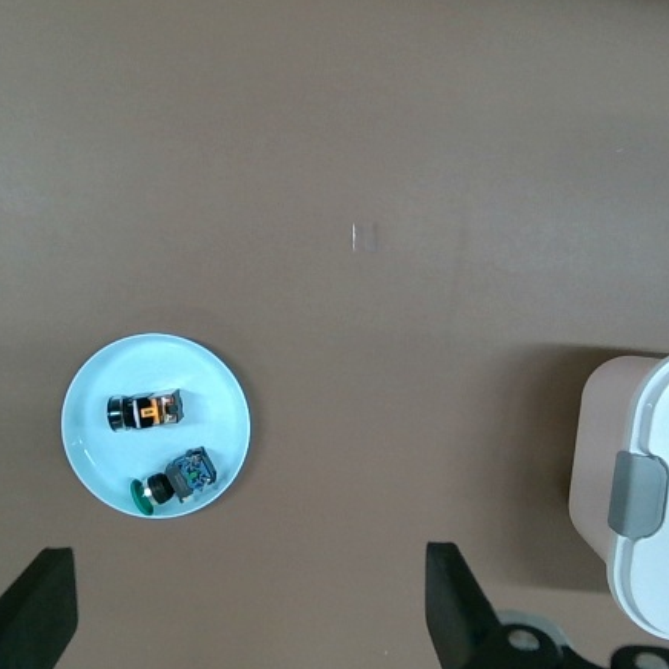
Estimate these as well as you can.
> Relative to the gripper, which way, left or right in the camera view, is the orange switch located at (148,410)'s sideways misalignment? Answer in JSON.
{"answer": "left"}
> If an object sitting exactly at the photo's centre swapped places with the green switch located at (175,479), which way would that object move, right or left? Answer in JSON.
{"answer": "left"}
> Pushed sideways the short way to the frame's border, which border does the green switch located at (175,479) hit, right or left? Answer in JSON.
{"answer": "left"}
